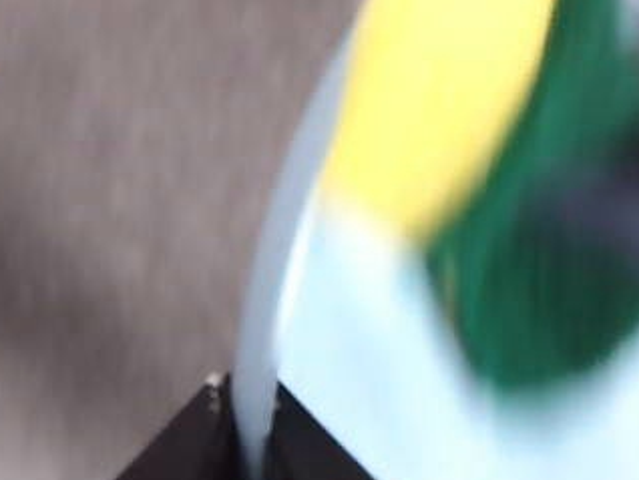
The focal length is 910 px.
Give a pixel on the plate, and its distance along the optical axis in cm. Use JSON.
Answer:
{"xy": [571, 464], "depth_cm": 18.6}

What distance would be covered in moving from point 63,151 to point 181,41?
2.47 inches

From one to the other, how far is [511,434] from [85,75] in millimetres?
195

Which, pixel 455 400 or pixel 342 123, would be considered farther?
pixel 455 400

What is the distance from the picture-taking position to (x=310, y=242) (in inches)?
5.81

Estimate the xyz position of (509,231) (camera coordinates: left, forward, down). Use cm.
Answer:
(-3.5, 17.4, -0.2)

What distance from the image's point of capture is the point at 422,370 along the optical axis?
16.6 centimetres

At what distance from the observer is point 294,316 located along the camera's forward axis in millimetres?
144

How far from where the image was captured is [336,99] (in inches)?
5.03

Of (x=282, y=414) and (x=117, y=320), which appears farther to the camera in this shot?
(x=117, y=320)

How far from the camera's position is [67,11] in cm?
30.4

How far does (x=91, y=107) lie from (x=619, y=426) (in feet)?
0.636

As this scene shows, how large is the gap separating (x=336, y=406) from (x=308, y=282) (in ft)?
0.071

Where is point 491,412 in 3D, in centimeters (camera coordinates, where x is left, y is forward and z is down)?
(-3.2, 17.5, 3.2)

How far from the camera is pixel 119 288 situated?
29.7 cm

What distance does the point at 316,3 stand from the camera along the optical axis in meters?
0.357

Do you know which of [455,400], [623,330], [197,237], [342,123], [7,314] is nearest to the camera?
[342,123]

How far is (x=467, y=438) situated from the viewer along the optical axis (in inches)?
6.74
